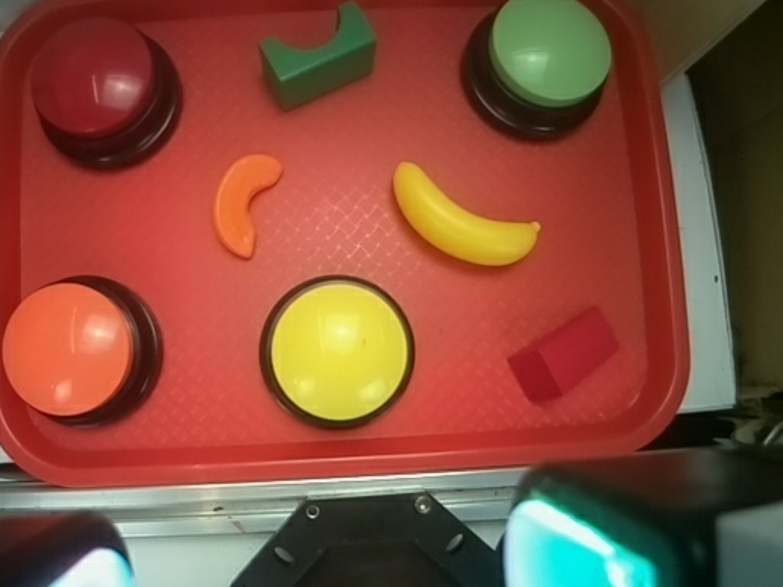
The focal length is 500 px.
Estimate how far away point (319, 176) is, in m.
0.31
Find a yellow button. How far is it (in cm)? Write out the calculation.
Pixel: (336, 352)
Edges: (284, 298), (390, 404)
Apparent size = √((390 - 284)² + (404 - 298)²) = 150 px
Actual size ≈ 8.4 cm
Depth = focal length · actual size / apparent size = 500 · 8.4 / 150 = 28.0 cm
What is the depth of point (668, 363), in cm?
29.5
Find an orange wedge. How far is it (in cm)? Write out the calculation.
Pixel: (245, 202)
Edges: (225, 247), (260, 153)
Apparent size = √((260 - 225)² + (247 - 153)²) = 100 px
Actual size ≈ 6.2 cm
Depth = focal length · actual size / apparent size = 500 · 6.2 / 100 = 31.0 cm
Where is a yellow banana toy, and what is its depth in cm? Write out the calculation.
Pixel: (460, 220)
Edges: (393, 192), (526, 254)
Apparent size = √((526 - 393)² + (254 - 192)²) = 147 px
Actual size ≈ 8.7 cm
Depth = focal length · actual size / apparent size = 500 · 8.7 / 147 = 29.6 cm
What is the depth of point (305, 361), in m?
0.28
